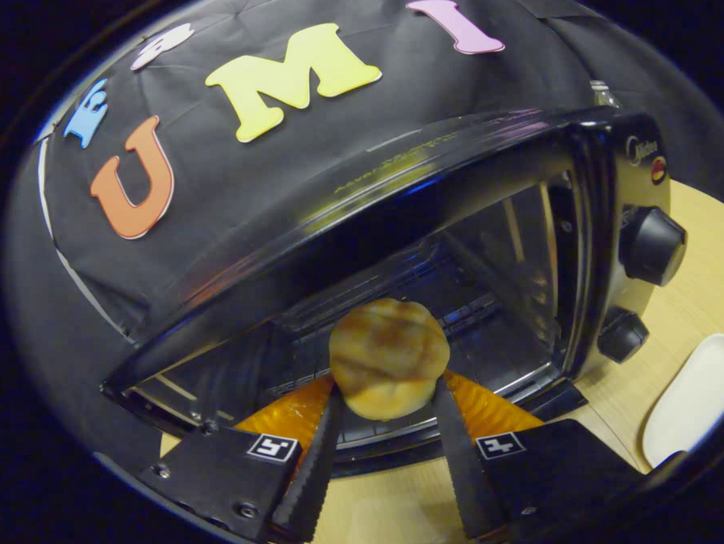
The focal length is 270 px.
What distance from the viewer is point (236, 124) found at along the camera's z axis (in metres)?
0.415

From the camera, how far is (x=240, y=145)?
43.4cm

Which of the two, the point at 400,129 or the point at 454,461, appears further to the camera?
the point at 400,129

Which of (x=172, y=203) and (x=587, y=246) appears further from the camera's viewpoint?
(x=172, y=203)

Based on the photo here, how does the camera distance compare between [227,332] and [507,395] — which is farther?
[507,395]

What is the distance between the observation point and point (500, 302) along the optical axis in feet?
0.675

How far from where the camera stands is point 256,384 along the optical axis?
0.749 feet

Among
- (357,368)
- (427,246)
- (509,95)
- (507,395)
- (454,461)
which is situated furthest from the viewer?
(509,95)

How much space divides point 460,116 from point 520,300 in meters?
0.492

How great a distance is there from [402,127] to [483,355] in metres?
0.482

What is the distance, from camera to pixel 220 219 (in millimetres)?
484

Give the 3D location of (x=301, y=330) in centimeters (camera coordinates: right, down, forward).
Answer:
(-7.7, 8.3, 31.4)

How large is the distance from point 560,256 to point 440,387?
93 mm

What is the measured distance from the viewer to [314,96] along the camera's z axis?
1.340 feet

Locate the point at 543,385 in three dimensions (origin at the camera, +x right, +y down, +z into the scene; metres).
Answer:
(0.127, 0.092, 0.134)

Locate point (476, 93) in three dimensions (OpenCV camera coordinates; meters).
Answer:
(0.239, -0.451, 0.397)

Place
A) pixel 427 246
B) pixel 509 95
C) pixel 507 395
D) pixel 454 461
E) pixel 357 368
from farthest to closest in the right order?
pixel 509 95 > pixel 427 246 > pixel 507 395 > pixel 357 368 > pixel 454 461

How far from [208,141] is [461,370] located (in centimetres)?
62.6

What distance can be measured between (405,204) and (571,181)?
0.198ft

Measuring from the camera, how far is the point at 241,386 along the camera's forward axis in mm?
208

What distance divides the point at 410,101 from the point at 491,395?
56.2 centimetres

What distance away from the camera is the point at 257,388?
0.226 meters

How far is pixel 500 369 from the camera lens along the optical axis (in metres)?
0.161
